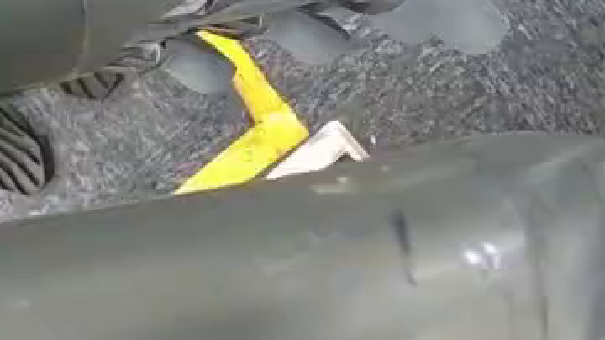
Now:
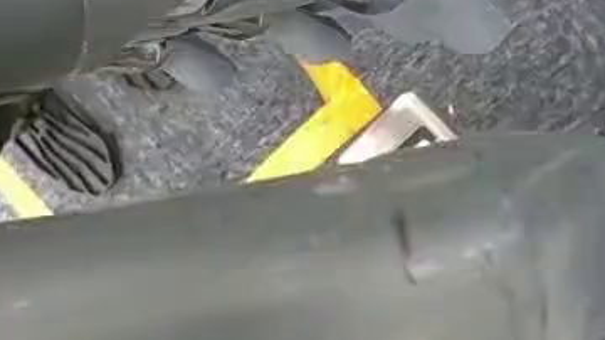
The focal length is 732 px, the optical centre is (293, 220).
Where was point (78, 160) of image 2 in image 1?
[9, 160]
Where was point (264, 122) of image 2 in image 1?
[196, 137]
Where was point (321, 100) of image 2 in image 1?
[252, 121]
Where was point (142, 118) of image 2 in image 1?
[76, 124]
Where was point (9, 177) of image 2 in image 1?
out of view
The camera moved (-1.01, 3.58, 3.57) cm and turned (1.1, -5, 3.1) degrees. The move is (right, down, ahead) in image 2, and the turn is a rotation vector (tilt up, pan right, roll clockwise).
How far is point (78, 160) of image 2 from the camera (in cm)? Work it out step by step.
In image 1: (9, 160)
Lens distortion: small
Without the rotation = (9, 160) rotated by (-1.1, 5, -3.1) degrees = (78, 189)
Disparity in y = 189 - 160 = 29 px
Pixels from centre = 189 - 220 = -31 px
Depth = (focal length × move down - pixels from centre × move ahead) / disparity = (732 × 3.58 - (-31) × 3.57) / 29 = (2620.56 - (-110.67)) / 29 = 2731.23 / 29 = 94.2 cm
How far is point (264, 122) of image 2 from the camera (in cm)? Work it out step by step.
In image 1: (196, 137)
Lens distortion: small
Without the rotation = (196, 137) rotated by (-1.1, 5, -3.1) degrees = (257, 155)
Disparity in y = 155 - 122 = 33 px
Pixels from centre = 155 - 220 = -65 px
Depth = (focal length × move down - pixels from centre × move ahead) / disparity = (732 × 3.58 - (-65) × 3.57) / 33 = (2620.56 - (-232.05)) / 33 = 2852.61 / 33 = 86.4 cm
